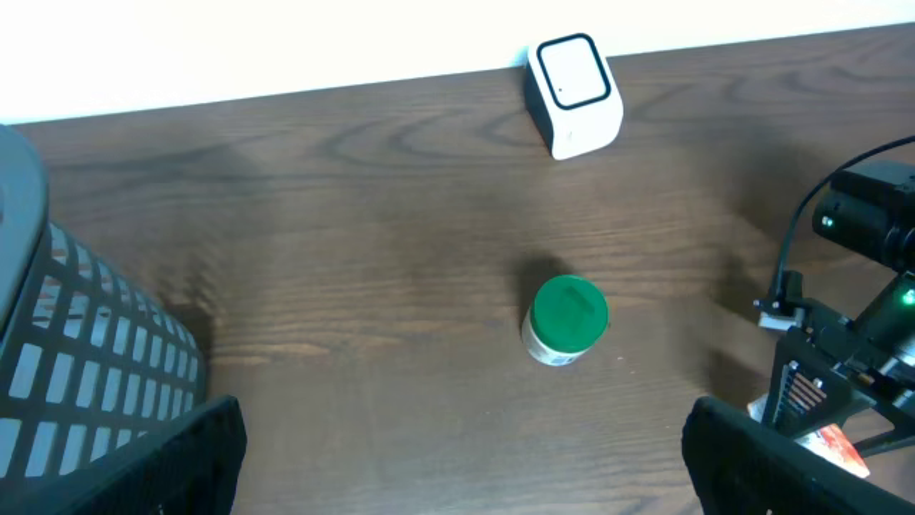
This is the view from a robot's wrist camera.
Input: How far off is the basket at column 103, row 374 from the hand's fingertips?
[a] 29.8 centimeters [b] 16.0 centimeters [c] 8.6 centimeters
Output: a
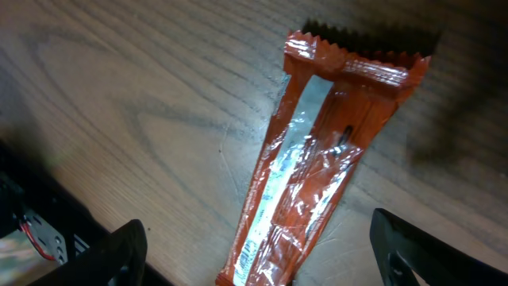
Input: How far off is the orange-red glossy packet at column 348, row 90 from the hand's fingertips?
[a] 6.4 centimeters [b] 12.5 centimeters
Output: a
